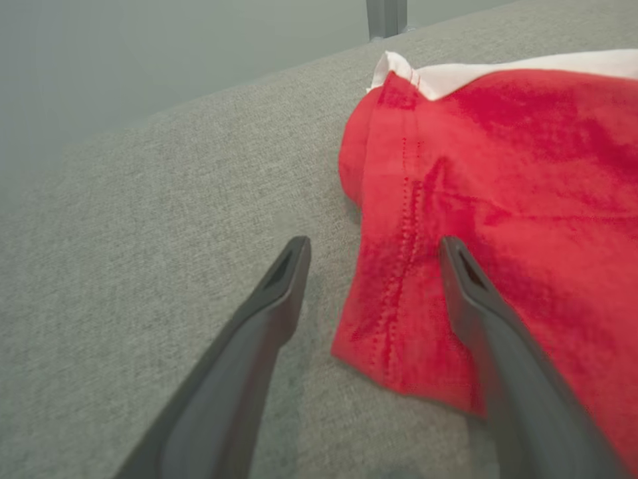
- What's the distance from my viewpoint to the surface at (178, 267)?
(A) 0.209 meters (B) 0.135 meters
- (B)
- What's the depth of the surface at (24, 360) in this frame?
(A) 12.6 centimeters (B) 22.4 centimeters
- (A)
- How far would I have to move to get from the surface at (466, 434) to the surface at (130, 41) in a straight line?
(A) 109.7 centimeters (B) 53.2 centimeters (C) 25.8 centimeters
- (B)
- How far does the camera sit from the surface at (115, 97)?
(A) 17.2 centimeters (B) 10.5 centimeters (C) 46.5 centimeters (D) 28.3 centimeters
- (C)
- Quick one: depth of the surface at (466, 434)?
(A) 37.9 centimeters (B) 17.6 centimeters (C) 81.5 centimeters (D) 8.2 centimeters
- (D)
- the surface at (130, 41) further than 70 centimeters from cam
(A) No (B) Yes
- (A)
